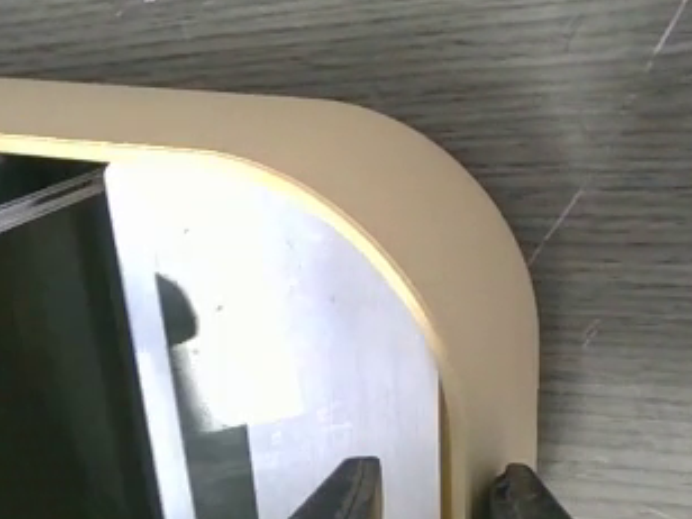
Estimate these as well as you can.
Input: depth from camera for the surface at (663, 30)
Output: 0.140 m
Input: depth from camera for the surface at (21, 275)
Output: 0.165 m
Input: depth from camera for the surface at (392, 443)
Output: 0.168 m
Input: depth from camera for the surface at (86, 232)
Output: 0.175 m
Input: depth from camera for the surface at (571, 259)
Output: 0.159 m
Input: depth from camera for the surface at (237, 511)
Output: 0.189 m
